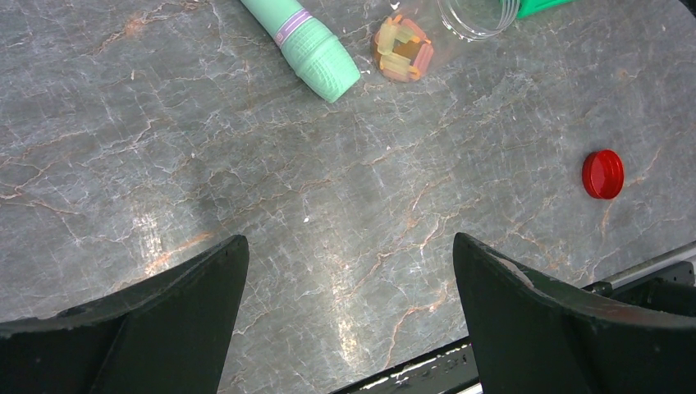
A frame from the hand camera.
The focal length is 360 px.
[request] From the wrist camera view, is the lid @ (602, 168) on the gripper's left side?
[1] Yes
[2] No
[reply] [2] No
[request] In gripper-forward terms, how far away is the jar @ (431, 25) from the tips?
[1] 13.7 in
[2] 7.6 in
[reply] [2] 7.6 in
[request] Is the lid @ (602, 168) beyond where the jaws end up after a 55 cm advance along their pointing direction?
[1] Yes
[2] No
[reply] [2] No
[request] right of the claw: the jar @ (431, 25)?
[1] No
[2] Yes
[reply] [2] Yes
